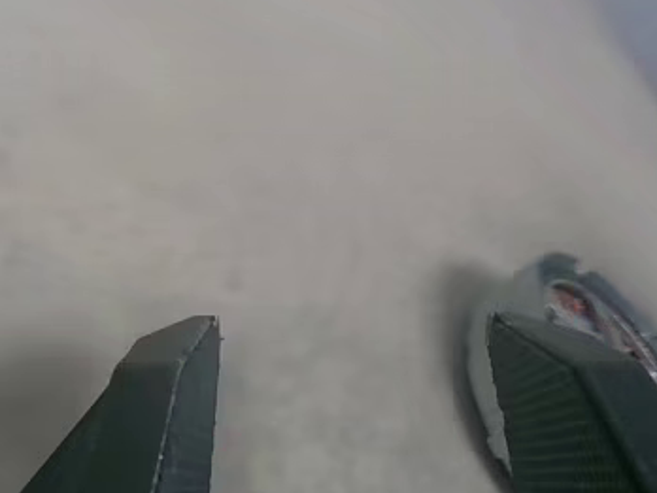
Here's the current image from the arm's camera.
The photo places point (61,310) at a depth of 12 centimetres.
Going straight from point (637,446) to point (4,246) covers 10 centimetres.
Point (365,242) lies at roughly 21 centimetres from the camera.
Of point (231,297) and point (637,446), the camera is farther from point (231,297).
The distance from point (231,297) to point (471,310) is 9 centimetres.
Relative to the camera, point (4,246) sits at a depth of 12 centimetres.
Along the camera's viewing axis, point (204,439) is 10 centimetres out.
